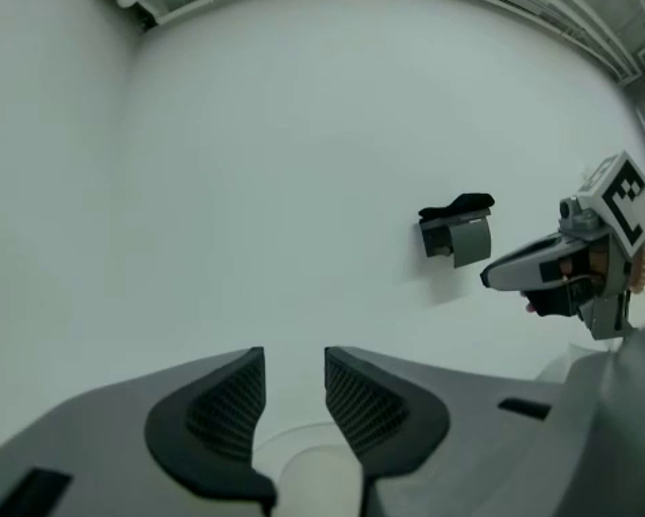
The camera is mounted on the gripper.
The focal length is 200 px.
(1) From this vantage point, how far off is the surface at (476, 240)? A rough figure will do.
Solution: ~48 cm
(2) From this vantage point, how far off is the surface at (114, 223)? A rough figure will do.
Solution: ~54 cm
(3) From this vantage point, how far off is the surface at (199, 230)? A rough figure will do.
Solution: ~56 cm
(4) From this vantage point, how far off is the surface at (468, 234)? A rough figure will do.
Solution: ~48 cm
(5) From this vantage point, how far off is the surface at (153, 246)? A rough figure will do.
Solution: ~55 cm
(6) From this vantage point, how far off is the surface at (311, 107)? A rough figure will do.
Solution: ~58 cm
